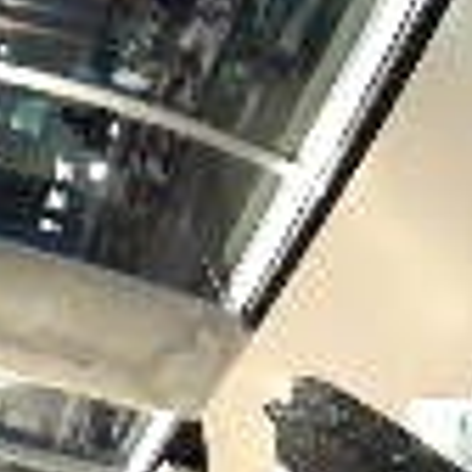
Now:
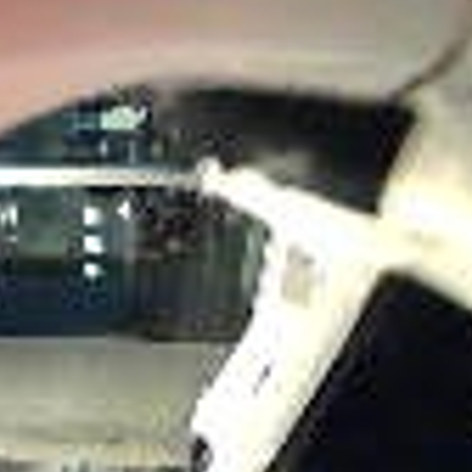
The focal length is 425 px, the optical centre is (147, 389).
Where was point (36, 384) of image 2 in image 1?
[12, 286]
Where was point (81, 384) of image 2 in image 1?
[57, 296]
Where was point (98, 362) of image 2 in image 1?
[77, 279]
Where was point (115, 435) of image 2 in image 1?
[79, 353]
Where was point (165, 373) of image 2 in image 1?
[140, 301]
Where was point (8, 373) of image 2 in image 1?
out of view
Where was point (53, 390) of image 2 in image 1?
[28, 295]
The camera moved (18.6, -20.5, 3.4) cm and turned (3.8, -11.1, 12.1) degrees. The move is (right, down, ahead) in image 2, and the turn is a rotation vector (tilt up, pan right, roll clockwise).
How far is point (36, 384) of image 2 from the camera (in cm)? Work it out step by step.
Match in image 1: (12, 286)
Lens distortion: too large to triangulate
Estimated depth ≈ 179.6 cm
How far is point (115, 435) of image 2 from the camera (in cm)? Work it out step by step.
Match in image 1: (79, 353)
Lens distortion: small
Without the rotation = (79, 353) rotated by (-3.8, 11.1, -12.1) degrees = (158, 388)
Parallax in y = 388 - 435 = -47 px
Pixels from centre = 388 - 389 = -1 px
Depth = (focal length * move down - pixels from centre * move ahead) / parallax = (425 * (-20.5) - (-1) * 3.4) / (-47) = (-8712.5 - (-3.4)) / (-47) = -8709.1 / (-47) = 185.3 cm
